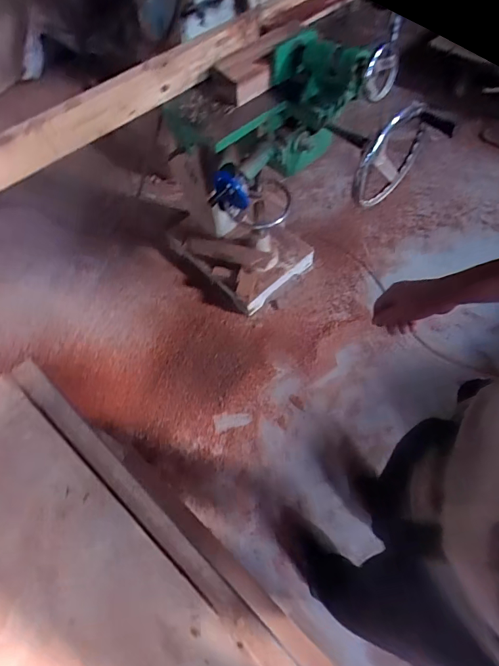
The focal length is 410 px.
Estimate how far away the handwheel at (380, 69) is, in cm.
77.5
